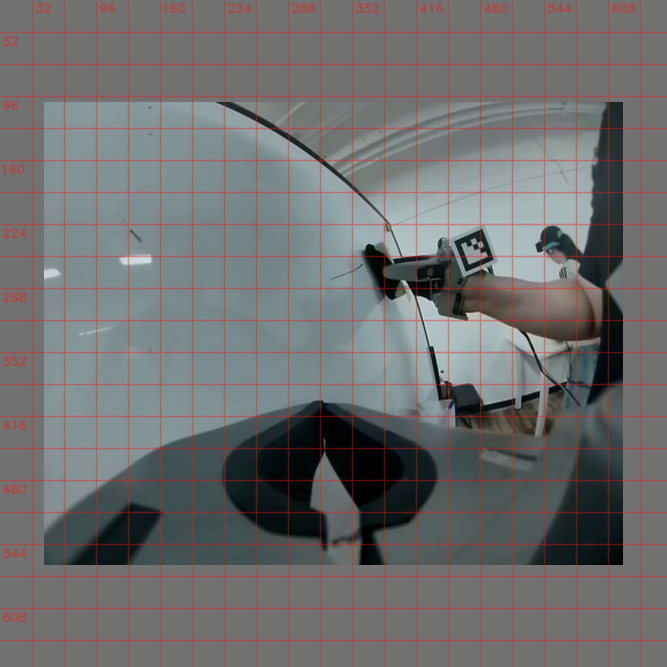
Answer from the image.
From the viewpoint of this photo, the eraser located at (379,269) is 30.7 cm away.
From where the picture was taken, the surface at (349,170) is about 136.1 cm away.
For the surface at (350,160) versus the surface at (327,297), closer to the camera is the surface at (327,297).
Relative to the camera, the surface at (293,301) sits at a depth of 14.9 cm.
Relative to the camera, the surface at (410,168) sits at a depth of 140.8 cm.
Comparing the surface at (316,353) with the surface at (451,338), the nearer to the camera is the surface at (316,353).
